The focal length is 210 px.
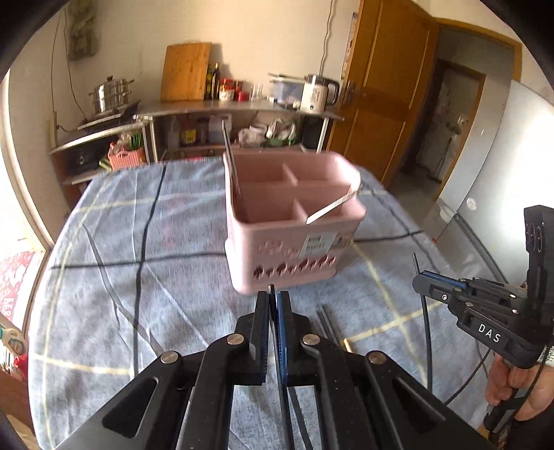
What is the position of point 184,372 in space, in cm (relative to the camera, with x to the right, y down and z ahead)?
(-3.5, 5.1, 6.7)

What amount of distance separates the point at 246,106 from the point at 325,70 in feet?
2.665

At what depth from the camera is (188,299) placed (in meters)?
0.235

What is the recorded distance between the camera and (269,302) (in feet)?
0.394

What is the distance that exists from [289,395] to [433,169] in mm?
4161

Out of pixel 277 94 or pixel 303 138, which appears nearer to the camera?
pixel 277 94

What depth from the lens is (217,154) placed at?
56.96 inches

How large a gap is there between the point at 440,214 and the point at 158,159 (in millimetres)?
2865

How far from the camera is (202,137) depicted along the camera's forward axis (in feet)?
4.285

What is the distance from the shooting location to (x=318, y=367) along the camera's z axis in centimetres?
6.7

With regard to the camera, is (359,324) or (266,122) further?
(266,122)

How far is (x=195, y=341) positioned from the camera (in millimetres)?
204

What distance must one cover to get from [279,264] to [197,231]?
0.490ft

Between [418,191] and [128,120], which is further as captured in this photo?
[418,191]

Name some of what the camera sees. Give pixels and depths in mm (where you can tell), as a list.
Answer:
- blue checked cloth [103,294]: 211 mm
- pink plastic compartmented basket [294,221]
- black chopstick [283,398]
- blue checked tablecloth [114,277]: 233 mm

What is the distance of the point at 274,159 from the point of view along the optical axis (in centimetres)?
24.0

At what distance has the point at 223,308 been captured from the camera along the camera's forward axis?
0.772ft

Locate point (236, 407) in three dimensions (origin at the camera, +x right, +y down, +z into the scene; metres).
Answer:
(-0.038, 0.163, 0.161)
